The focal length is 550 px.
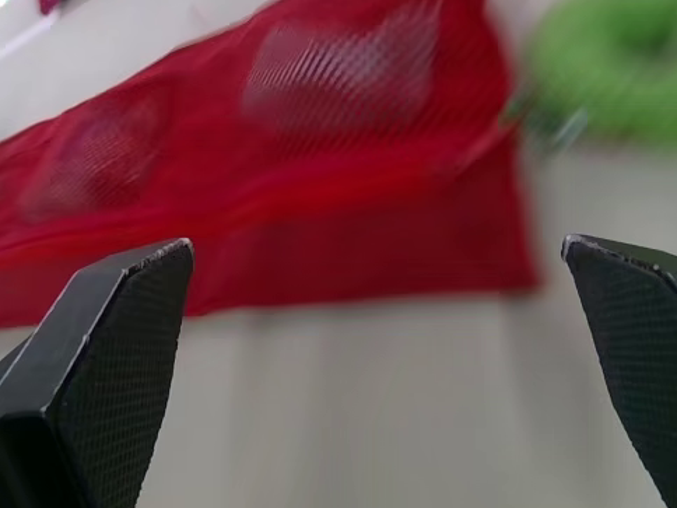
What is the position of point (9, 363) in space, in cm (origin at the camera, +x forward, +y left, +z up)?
(6.1, 3.7, -1.2)

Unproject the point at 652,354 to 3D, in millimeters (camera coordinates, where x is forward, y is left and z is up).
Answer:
(77, -43, -14)

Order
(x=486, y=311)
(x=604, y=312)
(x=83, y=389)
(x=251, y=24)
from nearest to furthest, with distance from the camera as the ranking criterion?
(x=83, y=389) < (x=604, y=312) < (x=486, y=311) < (x=251, y=24)

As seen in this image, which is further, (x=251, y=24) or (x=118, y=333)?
(x=251, y=24)

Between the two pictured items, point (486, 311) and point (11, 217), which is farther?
point (11, 217)

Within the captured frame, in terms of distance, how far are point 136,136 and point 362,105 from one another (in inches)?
5.43

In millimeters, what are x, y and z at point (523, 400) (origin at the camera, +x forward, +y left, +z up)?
(129, -42, -34)

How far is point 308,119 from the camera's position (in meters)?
0.20

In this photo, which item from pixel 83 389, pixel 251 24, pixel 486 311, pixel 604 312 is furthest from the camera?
pixel 251 24

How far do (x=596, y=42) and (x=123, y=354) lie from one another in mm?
147

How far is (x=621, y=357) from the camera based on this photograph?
8.6cm

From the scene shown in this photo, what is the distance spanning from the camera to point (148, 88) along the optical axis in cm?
28.4

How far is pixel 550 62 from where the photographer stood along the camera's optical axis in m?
0.15

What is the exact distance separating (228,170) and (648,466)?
179 mm

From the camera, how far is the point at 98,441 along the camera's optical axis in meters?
0.06

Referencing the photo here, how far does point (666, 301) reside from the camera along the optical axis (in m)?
0.07

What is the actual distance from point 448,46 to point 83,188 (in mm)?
195

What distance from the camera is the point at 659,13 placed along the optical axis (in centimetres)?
14.9

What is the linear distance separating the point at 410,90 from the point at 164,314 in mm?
130

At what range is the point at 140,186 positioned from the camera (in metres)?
0.25

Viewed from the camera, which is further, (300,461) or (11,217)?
(11,217)

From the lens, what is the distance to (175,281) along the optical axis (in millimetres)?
90

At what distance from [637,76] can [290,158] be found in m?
0.11
